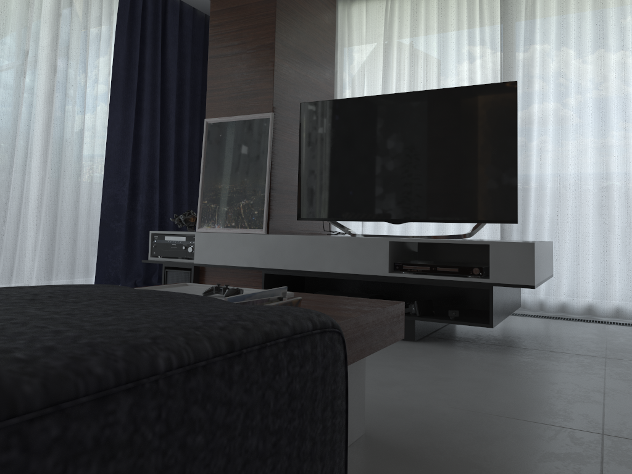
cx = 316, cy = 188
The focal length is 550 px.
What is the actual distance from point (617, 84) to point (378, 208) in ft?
6.59

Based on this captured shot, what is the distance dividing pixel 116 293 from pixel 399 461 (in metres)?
1.23

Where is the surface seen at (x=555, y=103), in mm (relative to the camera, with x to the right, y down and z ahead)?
(1685, -597, 3830)

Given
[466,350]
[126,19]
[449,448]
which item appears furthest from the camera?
[126,19]

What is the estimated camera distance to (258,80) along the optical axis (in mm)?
3234

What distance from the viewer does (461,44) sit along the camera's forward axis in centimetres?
420

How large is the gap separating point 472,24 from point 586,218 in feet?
5.39

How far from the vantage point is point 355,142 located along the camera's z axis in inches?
121

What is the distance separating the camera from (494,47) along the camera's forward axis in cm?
407

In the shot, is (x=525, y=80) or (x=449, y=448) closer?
(x=449, y=448)

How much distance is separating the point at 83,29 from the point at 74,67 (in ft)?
0.93

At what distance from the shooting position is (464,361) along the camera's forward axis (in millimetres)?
2290

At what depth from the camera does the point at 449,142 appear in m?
2.81

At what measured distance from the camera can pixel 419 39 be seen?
173 inches

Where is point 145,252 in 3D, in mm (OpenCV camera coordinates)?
(-1415, 536, 4535)

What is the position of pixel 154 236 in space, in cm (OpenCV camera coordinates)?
(-105, 31, 355)

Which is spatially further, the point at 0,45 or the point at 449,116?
the point at 0,45

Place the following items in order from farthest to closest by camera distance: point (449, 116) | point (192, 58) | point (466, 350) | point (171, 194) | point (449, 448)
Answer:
point (192, 58)
point (171, 194)
point (449, 116)
point (466, 350)
point (449, 448)

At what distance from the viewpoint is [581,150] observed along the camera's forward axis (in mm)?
3712

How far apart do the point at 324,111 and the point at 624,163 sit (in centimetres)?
204

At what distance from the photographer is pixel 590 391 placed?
1.89 meters

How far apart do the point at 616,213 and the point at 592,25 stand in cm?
130
